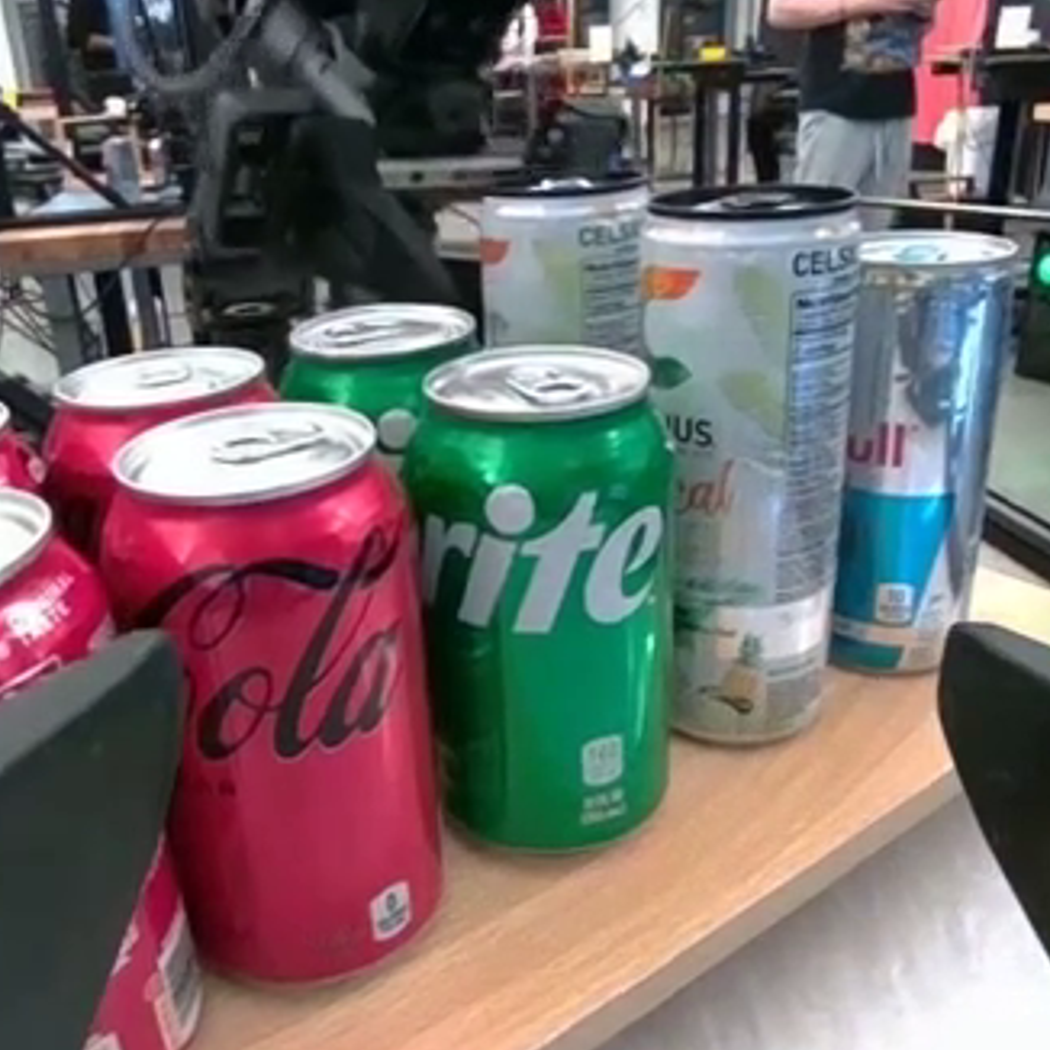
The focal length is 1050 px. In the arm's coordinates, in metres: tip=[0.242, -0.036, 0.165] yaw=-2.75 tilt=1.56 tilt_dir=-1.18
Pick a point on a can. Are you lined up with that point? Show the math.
Can: pixel (542, 458)
Going straight down, the gripper lands: below the picture
Error right in the picture ~ 0.005 m
Error up in the picture ~ 0.128 m
Picture right, in the arm's axes = (cos(yaw), sin(yaw)) = (cos(-2.75), sin(-2.75)) = (-0.924, -0.382)
Picture up, in the arm's axes = (-sin(yaw), cos(yaw)) = (0.382, -0.924)
Move = error right * picture right + error up * picture up = 0.005 * (-0.924, -0.382) + 0.128 * (0.382, -0.924) = (0.044, -0.120) m
Goal = tip + move = (0.242, -0.036) + (0.044, -0.120) = (0.286, -0.156) m
Length of the move = sqrt(0.044**2 + (-0.120)**2) = 0.128 m
Lined up (within 0.02 m)? 0.128 >= 0.02, so no
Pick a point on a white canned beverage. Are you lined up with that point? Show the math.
White canned beverage: pixel (565, 227)
Going straight down, the gripper lands: below the picture
Error right in the picture ~ 0.017 m
Error up in the picture ~ 0.192 m
Picture right, in the arm's axes = (cos(yaw), sin(yaw)) = (cos(-2.75), sin(-2.75)) = (-0.924, -0.382)
Picture up, in the arm's axes = (-sin(yaw), cos(yaw)) = (0.382, -0.924)
Move = error right * picture right + error up * picture up = 0.017 * (-0.924, -0.382) + 0.192 * (0.382, -0.924) = (0.058, -0.184) m
Goal = tip + move = (0.242, -0.036) + (0.058, -0.184) = (0.300, -0.220) m
Length of the move = sqrt(0.058**2 + (-0.184)**2) = 0.193 m
Lined up (within 0.02 m)? 0.193 >= 0.02, so no
